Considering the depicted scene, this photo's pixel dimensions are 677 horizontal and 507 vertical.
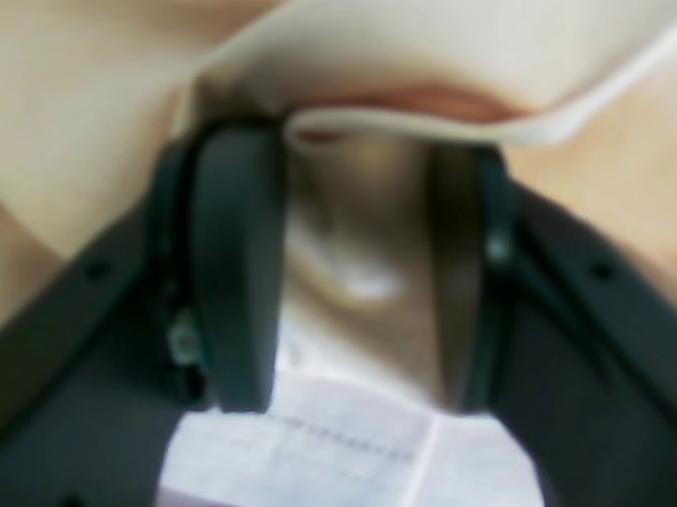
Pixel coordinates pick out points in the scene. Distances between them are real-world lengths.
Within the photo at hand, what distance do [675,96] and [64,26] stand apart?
0.393ft

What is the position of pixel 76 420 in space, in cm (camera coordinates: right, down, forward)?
(-2.7, 1.7, 7.2)

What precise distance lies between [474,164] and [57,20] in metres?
0.089

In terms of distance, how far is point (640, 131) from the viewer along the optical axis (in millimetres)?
131

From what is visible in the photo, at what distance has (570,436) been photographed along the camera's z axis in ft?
0.263

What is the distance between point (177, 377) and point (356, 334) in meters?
0.037

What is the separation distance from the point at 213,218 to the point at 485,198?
0.118 feet

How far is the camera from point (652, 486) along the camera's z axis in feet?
0.215

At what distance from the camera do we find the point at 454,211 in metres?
0.102

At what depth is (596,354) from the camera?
0.238ft

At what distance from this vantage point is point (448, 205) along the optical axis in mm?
104

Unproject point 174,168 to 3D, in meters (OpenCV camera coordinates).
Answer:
(-0.022, -0.012, 0.093)

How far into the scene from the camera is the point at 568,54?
0.118 meters

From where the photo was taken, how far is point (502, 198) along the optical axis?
9.0 centimetres

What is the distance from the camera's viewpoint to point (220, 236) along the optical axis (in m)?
0.088

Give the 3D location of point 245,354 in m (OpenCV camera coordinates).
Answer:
(-0.012, 0.013, 0.093)
